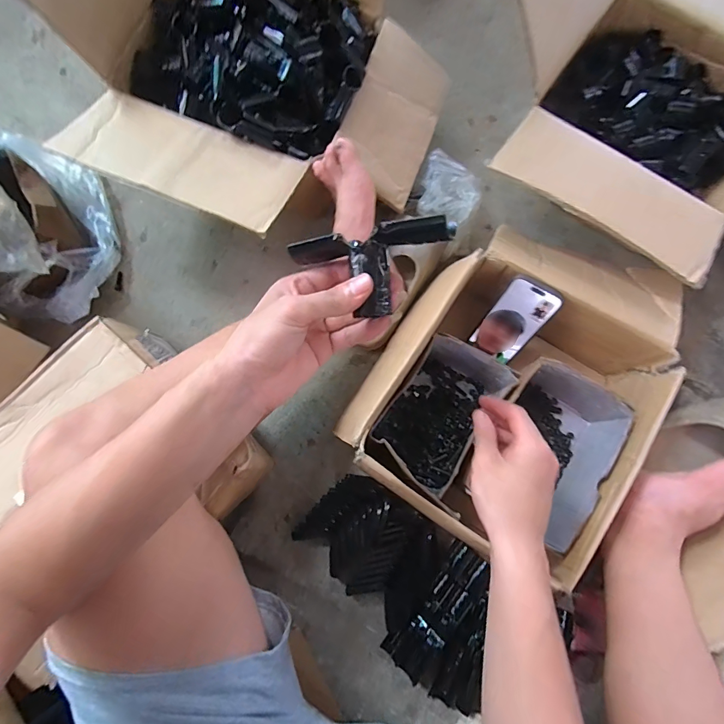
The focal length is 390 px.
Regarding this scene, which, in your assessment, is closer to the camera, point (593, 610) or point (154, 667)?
point (154, 667)

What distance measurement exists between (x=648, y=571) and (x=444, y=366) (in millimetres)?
342

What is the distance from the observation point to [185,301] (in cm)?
63.3

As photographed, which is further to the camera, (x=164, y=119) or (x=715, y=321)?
(x=715, y=321)

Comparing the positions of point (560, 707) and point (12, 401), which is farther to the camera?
point (12, 401)

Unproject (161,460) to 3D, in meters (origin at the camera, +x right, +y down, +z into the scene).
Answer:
(-0.143, 0.070, 0.277)

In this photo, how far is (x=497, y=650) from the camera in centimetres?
31.7

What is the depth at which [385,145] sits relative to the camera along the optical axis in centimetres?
57.4

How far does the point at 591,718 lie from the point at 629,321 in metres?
0.51

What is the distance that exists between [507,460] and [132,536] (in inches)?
12.47

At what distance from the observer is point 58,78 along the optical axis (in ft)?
2.23

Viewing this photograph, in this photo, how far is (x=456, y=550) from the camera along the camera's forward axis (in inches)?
21.83

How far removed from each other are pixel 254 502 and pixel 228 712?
0.773 feet

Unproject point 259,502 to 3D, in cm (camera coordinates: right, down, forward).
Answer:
(-15.0, 20.7, 57.4)

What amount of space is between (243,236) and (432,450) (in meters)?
0.46

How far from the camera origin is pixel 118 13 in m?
0.55

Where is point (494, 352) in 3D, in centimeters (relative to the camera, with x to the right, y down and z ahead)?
(20.0, -1.4, 59.0)

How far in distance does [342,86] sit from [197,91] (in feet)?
0.67

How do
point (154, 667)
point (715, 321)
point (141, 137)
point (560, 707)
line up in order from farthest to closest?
point (715, 321) → point (141, 137) → point (154, 667) → point (560, 707)

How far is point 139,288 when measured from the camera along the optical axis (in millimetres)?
632

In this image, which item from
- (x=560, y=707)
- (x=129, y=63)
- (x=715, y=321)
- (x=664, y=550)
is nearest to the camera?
(x=560, y=707)

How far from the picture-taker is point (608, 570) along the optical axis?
0.48 metres

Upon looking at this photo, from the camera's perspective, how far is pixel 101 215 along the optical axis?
62.2cm
